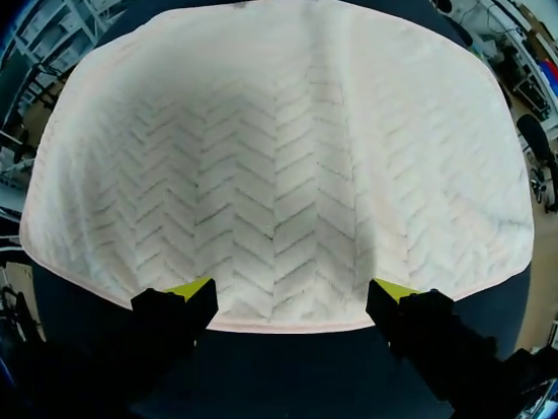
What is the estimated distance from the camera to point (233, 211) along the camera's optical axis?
13.8 centimetres

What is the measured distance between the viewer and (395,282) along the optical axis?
12.1cm

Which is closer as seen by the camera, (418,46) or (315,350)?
(315,350)

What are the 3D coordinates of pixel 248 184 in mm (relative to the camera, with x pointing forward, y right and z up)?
(141, -20, 17)

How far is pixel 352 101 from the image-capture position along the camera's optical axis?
147 millimetres

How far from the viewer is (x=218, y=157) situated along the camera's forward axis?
0.147 meters

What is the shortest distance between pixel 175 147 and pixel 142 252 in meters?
0.085

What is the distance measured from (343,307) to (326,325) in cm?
1.6

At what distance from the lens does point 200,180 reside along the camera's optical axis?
144 millimetres

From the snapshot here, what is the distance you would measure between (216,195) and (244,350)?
4.26 inches

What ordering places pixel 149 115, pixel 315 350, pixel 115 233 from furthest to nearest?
pixel 149 115 → pixel 115 233 → pixel 315 350

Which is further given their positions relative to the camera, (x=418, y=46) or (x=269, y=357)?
(x=418, y=46)

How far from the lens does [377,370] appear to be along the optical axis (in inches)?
4.45

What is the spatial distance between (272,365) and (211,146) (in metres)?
0.163

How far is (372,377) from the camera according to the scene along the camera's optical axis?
112mm

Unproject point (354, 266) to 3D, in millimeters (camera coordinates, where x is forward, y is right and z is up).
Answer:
(124, 47, -36)

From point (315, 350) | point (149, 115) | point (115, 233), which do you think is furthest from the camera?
point (149, 115)

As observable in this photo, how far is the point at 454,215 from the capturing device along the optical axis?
0.420 ft

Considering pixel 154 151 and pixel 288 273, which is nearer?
pixel 288 273

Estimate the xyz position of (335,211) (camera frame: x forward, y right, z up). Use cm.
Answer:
(13.2, 3.6, -0.1)

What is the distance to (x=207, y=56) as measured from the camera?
172 mm

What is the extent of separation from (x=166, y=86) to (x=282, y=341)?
242 millimetres

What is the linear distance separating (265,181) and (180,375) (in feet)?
0.551
